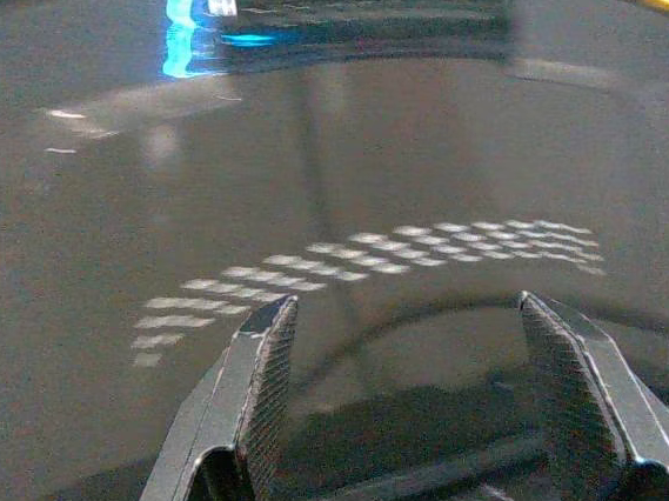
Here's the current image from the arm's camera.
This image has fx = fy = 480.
Give an estimate of the distance between the surface at x=279, y=408 and the surface at x=495, y=495.
about 0.226 metres

Say the depth of the surface at x=495, y=495.
about 0.263 metres

what's the real distance the surface at x=12, y=192 to the surface at x=490, y=220
about 0.220 metres

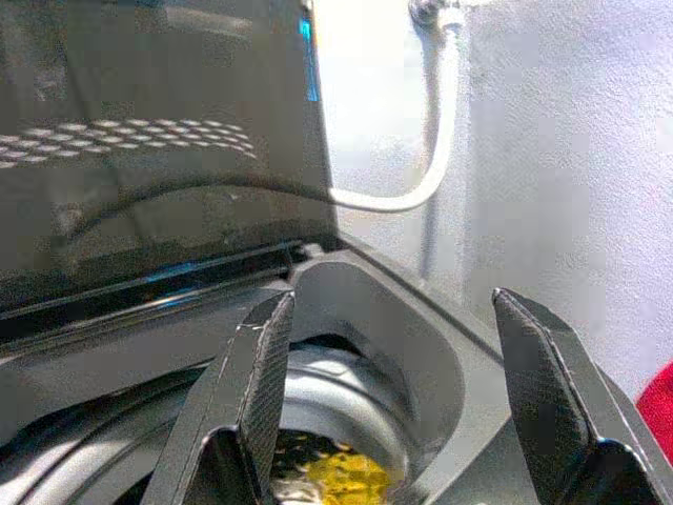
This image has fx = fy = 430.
Give an estimate of the distance between the surface at x=537, y=46 and the surface at x=304, y=205.
about 0.421 metres

Say the depth of the surface at x=542, y=130.
about 0.619 metres

what's the real distance the surface at x=542, y=130 to the surface at x=14, y=431
about 0.711 metres

